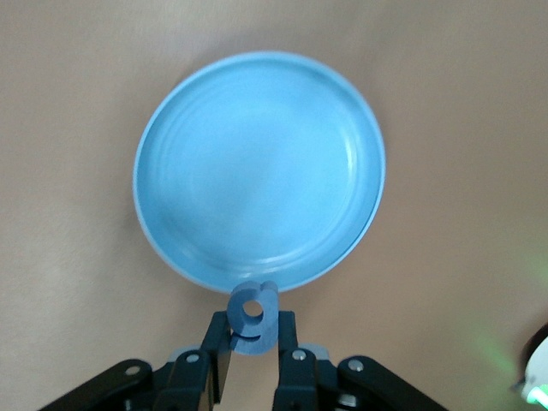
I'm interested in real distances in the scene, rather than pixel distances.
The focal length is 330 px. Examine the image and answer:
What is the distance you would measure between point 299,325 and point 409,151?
21.2 centimetres

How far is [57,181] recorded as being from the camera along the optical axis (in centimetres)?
25.0

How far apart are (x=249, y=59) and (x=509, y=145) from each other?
0.263 metres

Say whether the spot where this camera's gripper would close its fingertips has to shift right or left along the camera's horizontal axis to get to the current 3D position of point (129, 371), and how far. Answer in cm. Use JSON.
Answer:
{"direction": "left", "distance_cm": 3.6}

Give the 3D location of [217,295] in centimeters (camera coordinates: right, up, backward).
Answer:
(-5.6, -8.6, -32.1)

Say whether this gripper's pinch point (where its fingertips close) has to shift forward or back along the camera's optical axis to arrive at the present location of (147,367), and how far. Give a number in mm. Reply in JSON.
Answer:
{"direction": "back", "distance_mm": 53}

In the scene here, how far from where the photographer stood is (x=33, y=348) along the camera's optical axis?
30.4 cm

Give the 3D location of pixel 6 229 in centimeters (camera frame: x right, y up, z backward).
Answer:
(-21.1, -1.8, -25.7)

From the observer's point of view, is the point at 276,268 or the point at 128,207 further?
the point at 276,268

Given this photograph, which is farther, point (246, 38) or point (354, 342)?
point (354, 342)

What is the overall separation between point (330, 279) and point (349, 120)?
0.163m

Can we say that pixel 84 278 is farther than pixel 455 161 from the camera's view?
No

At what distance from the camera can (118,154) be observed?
0.251 meters

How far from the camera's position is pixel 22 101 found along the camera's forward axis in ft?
0.735

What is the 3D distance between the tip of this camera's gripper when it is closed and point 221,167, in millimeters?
142

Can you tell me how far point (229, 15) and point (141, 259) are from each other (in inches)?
8.18

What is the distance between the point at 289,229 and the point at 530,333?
39.4 cm

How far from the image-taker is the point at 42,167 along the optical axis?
9.59 inches

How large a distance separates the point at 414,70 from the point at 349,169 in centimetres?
9.5

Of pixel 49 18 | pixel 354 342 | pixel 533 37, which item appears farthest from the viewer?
pixel 354 342

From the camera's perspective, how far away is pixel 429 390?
1.495 ft

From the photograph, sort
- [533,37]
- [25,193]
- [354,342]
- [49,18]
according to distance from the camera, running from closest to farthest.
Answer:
1. [49,18]
2. [25,193]
3. [533,37]
4. [354,342]

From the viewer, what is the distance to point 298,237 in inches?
12.07

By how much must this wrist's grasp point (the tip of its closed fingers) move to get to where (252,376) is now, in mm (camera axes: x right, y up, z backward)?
(-16, -134, -212)

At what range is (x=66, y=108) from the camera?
23.1 centimetres

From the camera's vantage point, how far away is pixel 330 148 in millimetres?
277

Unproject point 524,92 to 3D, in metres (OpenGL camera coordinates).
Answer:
(0.224, 0.103, -0.296)
